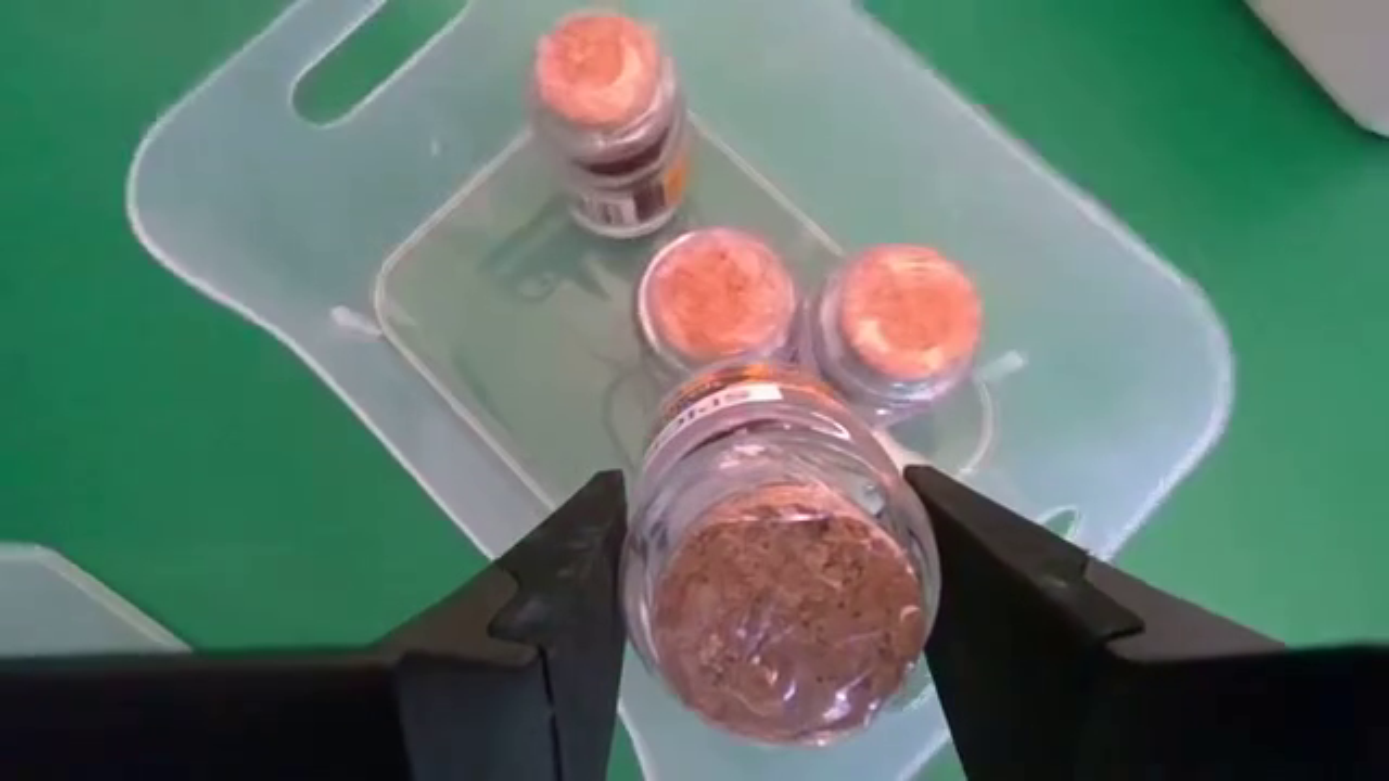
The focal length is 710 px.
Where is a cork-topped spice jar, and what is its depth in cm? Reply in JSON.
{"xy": [778, 567], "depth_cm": 7.9}
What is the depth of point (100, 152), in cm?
24.1
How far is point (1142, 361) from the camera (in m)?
0.216
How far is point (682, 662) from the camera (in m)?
0.083
